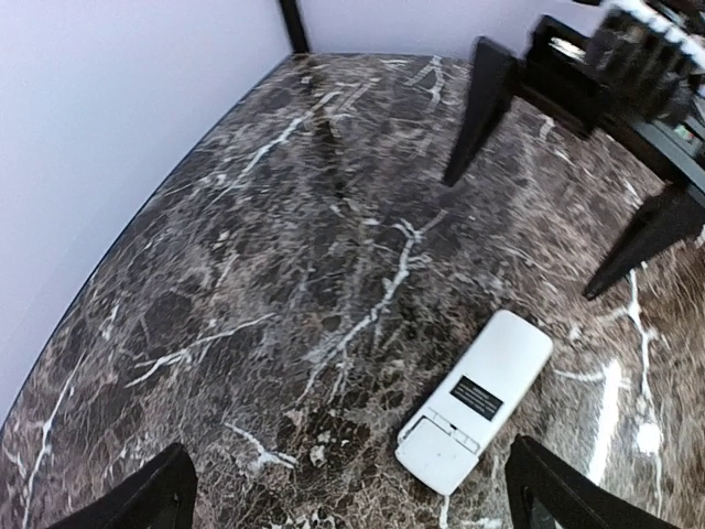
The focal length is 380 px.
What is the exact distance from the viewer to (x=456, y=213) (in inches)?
14.23

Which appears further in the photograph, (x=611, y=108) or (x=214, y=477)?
(x=214, y=477)

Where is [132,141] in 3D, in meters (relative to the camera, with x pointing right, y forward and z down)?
(-0.302, 0.465, -0.179)

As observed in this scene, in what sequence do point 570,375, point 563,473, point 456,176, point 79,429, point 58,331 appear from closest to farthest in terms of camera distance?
point 563,473 → point 456,176 → point 570,375 → point 79,429 → point 58,331

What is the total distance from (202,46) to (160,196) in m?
0.268

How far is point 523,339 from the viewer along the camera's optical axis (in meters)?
0.257

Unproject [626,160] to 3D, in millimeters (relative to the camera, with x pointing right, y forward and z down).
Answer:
(345, 359, -129)

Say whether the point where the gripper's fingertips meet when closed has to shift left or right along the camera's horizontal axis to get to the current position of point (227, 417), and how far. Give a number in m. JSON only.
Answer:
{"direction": "left", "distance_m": 0.098}

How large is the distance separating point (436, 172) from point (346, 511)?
13.36 inches

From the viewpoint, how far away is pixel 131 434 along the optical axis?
0.948 ft

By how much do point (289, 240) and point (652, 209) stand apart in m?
0.318

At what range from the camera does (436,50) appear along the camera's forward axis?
614mm

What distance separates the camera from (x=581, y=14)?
1.425ft

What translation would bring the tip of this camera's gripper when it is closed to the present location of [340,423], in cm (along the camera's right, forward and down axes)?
(-0.4, 17.6, 6.5)

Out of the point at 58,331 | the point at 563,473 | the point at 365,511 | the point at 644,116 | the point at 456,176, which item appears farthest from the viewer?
the point at 58,331

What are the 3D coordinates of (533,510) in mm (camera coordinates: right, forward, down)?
(49, 75, 63)

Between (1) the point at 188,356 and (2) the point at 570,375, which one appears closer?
(2) the point at 570,375

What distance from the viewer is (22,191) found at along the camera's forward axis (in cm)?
33.5

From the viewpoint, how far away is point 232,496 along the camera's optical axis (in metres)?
0.247

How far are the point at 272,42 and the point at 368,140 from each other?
0.403 metres

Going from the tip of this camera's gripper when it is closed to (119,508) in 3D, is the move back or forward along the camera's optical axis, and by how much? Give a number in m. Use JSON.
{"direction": "back", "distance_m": 0.035}

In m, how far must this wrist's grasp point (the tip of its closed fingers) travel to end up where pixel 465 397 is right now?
0.177

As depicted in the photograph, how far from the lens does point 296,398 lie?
0.941 ft

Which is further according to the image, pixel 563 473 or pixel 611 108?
pixel 611 108

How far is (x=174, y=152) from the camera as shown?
0.537 metres

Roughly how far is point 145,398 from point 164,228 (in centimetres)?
21.9

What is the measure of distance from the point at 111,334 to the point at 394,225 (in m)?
0.327
